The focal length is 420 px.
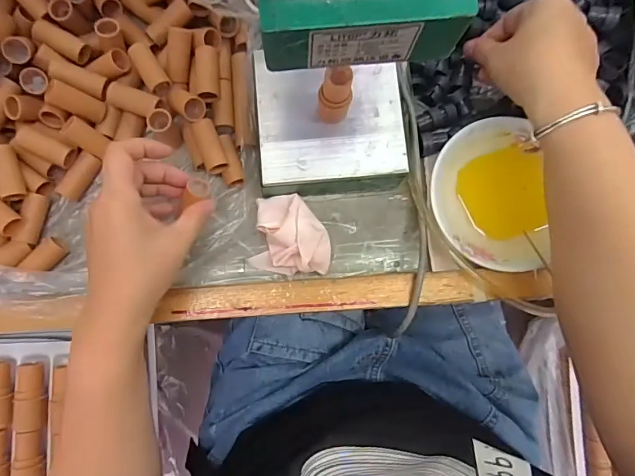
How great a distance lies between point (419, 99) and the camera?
0.410 m

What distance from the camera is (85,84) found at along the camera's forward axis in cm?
35.7

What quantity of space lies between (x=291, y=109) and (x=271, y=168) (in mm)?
54

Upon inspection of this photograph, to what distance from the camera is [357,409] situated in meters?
0.449

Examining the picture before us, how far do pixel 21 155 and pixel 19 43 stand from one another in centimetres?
9.4

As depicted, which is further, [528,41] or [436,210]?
[436,210]

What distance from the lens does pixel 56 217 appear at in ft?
1.246

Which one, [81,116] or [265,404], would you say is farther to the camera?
[265,404]

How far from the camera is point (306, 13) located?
0.177 meters

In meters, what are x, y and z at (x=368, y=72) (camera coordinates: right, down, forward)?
(0.043, -0.142, 0.363)

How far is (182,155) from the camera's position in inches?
15.28

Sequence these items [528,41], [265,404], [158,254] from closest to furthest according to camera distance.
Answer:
1. [158,254]
2. [528,41]
3. [265,404]

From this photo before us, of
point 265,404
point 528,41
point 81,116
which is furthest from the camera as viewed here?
point 265,404

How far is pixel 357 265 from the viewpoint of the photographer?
38.5 cm

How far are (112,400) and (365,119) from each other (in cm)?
28.9

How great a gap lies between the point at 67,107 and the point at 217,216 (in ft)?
0.526

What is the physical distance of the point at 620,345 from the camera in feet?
0.911

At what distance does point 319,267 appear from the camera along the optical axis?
0.376m

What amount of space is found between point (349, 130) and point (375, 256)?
115 millimetres

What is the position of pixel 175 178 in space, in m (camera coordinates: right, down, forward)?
(-0.117, -0.049, 0.338)

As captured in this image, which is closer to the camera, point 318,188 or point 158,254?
point 158,254

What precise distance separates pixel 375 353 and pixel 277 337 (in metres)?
0.104

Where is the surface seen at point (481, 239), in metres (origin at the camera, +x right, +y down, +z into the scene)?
(0.143, 0.002, 0.380)
